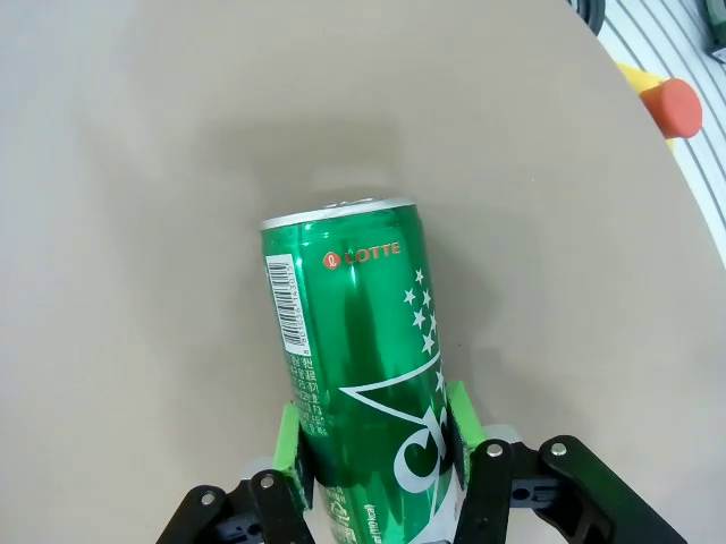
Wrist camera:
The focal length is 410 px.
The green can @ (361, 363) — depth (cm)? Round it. 12
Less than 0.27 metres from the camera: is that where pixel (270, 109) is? Yes.
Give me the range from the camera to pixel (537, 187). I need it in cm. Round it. 16
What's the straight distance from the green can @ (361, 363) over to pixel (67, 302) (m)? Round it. 0.14
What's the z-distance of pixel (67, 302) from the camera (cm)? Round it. 16
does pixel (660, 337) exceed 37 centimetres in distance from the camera No.
